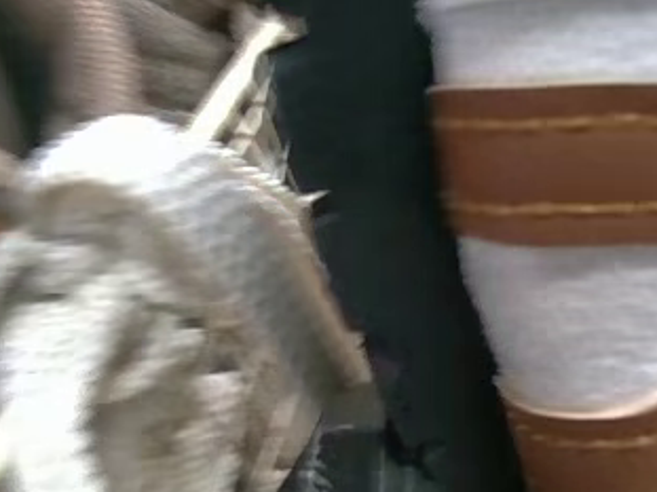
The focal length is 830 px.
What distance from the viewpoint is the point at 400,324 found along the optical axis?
0.063 metres

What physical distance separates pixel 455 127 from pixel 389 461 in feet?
0.090

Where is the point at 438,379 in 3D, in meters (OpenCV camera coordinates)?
(0.009, 0.010, 0.064)

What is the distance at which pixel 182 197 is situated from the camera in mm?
77

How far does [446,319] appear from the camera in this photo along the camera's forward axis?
6.2cm

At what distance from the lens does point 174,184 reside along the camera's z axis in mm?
76

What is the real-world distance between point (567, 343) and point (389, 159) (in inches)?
0.71

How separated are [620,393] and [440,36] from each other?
0.089ft

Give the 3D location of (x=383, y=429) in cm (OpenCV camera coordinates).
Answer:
(0.5, 1.5, 6.9)

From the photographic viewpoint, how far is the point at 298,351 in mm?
82

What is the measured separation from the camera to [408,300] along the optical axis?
0.063 m

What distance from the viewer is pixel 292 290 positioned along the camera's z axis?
8.0 centimetres

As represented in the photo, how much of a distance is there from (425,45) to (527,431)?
28 mm

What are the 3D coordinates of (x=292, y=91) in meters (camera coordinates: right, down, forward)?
(-0.002, -0.011, 0.062)

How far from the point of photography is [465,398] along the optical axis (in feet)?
0.210

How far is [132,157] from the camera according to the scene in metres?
0.078
